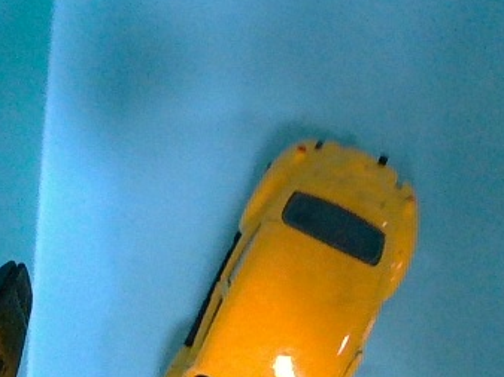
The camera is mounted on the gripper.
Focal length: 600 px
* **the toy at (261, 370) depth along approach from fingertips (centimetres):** 2
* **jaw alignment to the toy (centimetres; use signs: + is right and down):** (0, 5)
